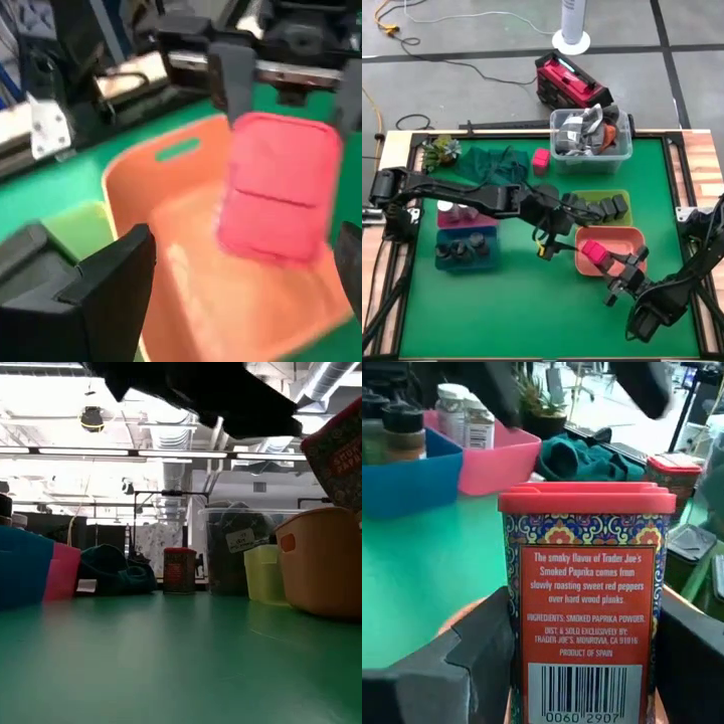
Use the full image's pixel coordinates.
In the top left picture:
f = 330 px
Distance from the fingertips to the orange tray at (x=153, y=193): 23.2 cm.
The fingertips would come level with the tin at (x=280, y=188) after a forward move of 2.8 cm.
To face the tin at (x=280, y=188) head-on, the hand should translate 1.7 cm to the right and 0.8 cm up.
